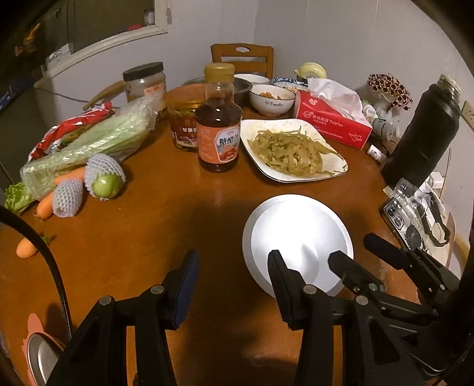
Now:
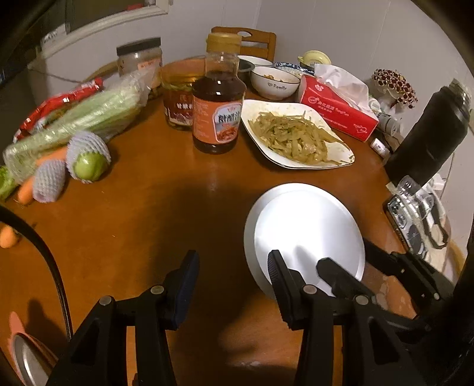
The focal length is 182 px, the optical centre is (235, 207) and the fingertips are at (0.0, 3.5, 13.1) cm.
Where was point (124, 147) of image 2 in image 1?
[137, 168]
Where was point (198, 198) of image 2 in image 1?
[205, 212]
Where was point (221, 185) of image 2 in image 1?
[224, 200]
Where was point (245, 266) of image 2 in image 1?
[246, 269]
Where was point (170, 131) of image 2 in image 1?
[177, 152]
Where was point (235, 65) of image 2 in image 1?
[231, 92]
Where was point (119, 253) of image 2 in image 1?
[135, 261]
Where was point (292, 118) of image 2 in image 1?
[289, 134]
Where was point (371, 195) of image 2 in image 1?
[367, 201]
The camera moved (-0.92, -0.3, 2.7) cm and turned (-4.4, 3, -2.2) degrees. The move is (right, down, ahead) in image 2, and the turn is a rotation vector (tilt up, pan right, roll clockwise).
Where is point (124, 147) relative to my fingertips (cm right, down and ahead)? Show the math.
Same point in image 1: (137, 168)
Lens distortion: too large to triangulate
Depth ≈ 22.2 cm
Right of the camera ≈ -16.4 cm
Down from the camera ≈ -8.8 cm
Offset = (right, down, depth) − fingertips = (-16.4, -8.8, 22.2) − (0.0, 3.5, 13.1) = (-16.4, -12.3, 9.1) cm
Would the fingertips close on that exact spot? no
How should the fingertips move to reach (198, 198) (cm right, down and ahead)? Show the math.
Same point in image 1: (205, 212)
Lens distortion: small
Corrected for the turn = (205, 212) rotated by (4.4, -3, 2.2) degrees = (195, 197)
Shift in x = 195 − 198 = -3 px, too small to triangulate
Depth ≈ 19.4 cm
Right of the camera = (x − centre x) × depth / focal length = (198 − 235) × 19.4 / 182 = -3.9 cm
Down from the camera = (y − centre y) × depth / focal length = (198 − 207) × 19.4 / 182 = -1.0 cm
Offset = (right, down, depth) − fingertips = (-3.9, -1.0, 19.4) − (0.0, 3.5, 13.1) = (-3.9, -4.5, 6.3) cm
Would the fingertips close on that exact spot? no
